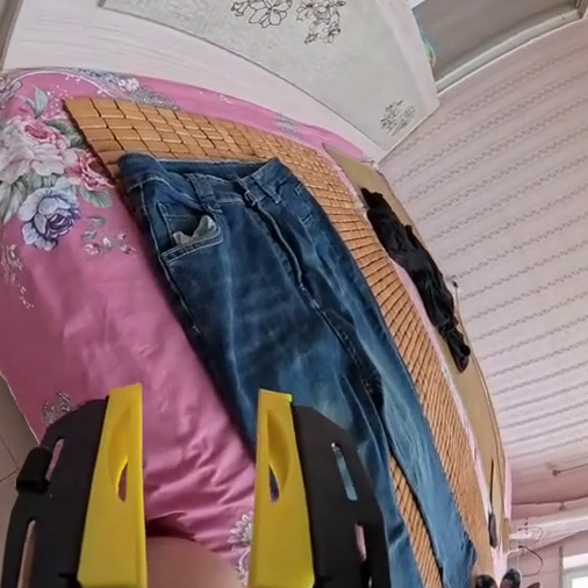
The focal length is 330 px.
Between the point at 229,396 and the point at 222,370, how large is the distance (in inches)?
0.93

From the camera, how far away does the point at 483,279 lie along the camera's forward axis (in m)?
1.730

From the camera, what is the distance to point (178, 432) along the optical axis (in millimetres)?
225

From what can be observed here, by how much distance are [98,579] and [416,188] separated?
6.587ft

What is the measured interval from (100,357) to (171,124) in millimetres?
364

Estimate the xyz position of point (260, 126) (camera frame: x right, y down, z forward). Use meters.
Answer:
(-0.054, -0.376, 0.705)

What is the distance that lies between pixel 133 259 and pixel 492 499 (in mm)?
1488

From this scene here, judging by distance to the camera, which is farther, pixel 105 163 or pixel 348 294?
pixel 348 294

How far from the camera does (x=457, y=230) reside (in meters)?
1.750

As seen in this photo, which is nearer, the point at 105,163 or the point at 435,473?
the point at 105,163

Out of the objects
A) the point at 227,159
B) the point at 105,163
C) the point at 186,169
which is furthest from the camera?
the point at 227,159

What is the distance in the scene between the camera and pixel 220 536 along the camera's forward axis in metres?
0.214

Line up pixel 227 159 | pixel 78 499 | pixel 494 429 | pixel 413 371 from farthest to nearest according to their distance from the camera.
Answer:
pixel 494 429
pixel 413 371
pixel 227 159
pixel 78 499

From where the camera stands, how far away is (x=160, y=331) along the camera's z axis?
25.2cm

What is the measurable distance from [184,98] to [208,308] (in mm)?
449

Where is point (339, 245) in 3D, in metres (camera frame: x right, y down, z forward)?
(0.081, -0.085, 0.589)

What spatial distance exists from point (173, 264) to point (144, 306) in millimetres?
45

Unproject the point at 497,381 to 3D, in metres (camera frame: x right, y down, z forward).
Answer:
(1.241, 0.425, 1.770)

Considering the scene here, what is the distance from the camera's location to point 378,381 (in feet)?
1.371

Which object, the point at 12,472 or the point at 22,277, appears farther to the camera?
the point at 12,472

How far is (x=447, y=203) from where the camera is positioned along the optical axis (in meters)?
1.740

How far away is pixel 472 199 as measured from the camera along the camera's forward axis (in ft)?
5.505

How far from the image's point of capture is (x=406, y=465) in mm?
475
